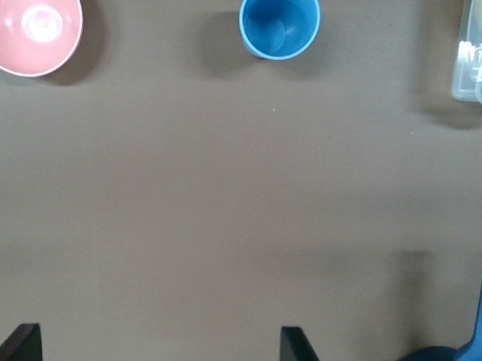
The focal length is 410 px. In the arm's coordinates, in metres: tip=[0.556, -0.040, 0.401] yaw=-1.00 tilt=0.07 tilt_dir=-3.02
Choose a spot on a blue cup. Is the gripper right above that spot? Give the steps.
Blue cup: pixel (280, 6)
Going straight down, the gripper lands at: (189, 179)
Offset right in the picture ≈ 0.111 m
Offset up in the picture ≈ 0.213 m
Picture right, in the arm's axes = (cos(yaw), sin(yaw)) = (cos(-1.00), sin(-1.00)) = (0.540, -0.841)
Picture up, in the arm's axes = (-sin(yaw), cos(yaw)) = (0.841, 0.540)
Move = offset right × picture right + offset up × picture up = 0.111 × (0.540, -0.841) + 0.213 × (0.841, 0.540) = (0.239, 0.022) m
Target = tip + move = (0.556, -0.040) + (0.239, 0.022) = (0.795, -0.018) m
Distance to move = √(0.239² + 0.022²) = 0.240 m
Lined up (within 0.02 m)? 0.240 ≥ 0.02, so no
